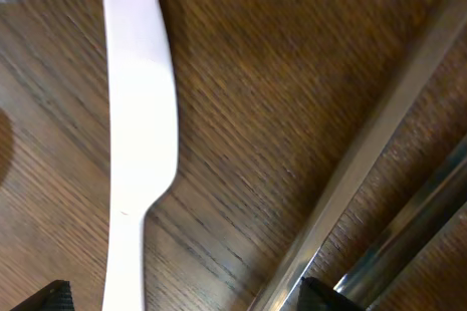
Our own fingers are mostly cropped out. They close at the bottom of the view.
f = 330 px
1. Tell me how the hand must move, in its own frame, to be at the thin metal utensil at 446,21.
7.1 cm right, 7.3 cm up and 2.7 cm forward
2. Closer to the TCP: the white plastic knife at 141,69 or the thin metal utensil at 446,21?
white plastic knife
